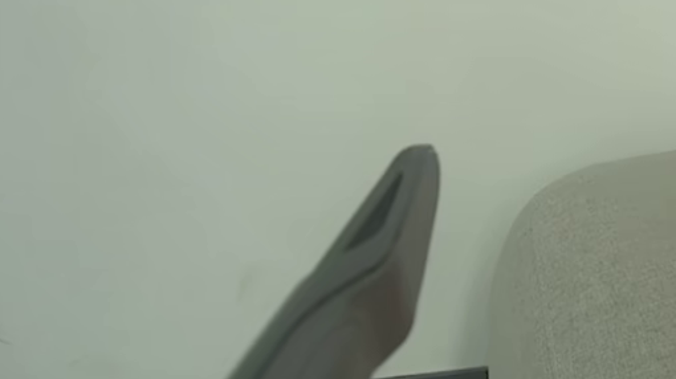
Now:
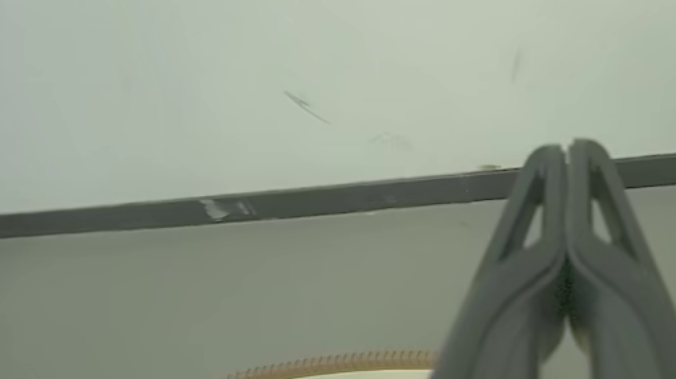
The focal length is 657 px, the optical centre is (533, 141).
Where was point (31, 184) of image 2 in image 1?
out of view
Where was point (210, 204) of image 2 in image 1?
out of view
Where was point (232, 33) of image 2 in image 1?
out of view
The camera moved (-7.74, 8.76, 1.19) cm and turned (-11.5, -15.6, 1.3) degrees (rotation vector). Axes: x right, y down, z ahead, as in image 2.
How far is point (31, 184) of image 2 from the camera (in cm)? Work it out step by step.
Same point in image 1: out of view, so can't triangulate
Depth by eye ≈ 86.9 cm
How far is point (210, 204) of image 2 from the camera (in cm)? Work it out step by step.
Same point in image 1: out of view, so can't triangulate
Depth by eye ≈ 84.2 cm
